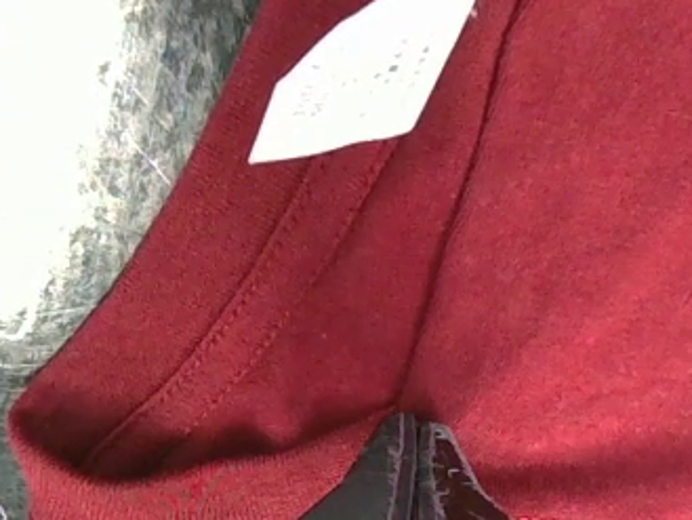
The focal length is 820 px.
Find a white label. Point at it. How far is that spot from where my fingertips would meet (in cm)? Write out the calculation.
Where the fingertips would meet: pixel (419, 440), depth ≈ 14.9 cm
White label: pixel (381, 47), depth ≈ 11.1 cm
Forward = object depth − fingertip depth = 11.1 − 14.9 = -3.8 cm
Right of the fingertips ≈ -0.5 cm
Down from the fingertips ≈ -5.8 cm
Distance = √(forward² + right² + down²) = √((-3.8)² + (-0.5)² + (-5.8)²) = 7.0 cm
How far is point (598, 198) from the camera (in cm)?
13.1
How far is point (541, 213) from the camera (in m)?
0.131
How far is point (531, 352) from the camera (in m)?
0.143
